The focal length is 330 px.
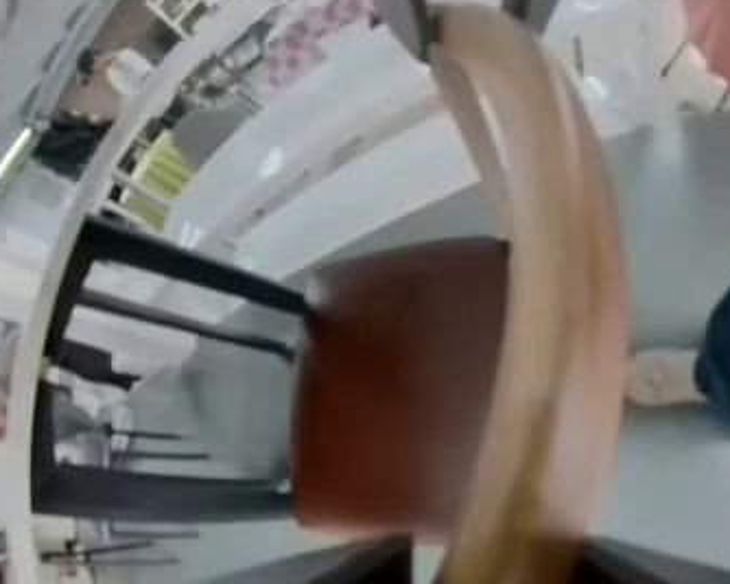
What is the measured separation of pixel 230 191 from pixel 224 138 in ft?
3.46

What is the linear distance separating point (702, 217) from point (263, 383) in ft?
4.77

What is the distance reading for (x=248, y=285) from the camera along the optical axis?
0.59 meters

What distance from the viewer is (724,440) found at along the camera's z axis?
0.35 meters

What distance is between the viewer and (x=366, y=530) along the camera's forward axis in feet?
1.03

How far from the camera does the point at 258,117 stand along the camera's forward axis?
133.8 centimetres

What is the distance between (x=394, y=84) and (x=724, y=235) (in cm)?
91.7

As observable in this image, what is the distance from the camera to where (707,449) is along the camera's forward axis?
0.36 meters

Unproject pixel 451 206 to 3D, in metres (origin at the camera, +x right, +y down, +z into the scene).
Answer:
(0.253, -0.271, 1.013)

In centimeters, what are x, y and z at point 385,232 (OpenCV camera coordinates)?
(6.4, -19.6, 113.1)

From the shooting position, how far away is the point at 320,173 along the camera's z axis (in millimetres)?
2115

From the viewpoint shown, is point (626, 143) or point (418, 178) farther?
point (418, 178)

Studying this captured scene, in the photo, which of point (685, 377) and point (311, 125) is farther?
point (311, 125)

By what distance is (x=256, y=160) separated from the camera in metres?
1.13

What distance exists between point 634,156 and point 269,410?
1.40m

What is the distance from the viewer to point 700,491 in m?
0.34

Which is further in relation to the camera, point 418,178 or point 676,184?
point 418,178
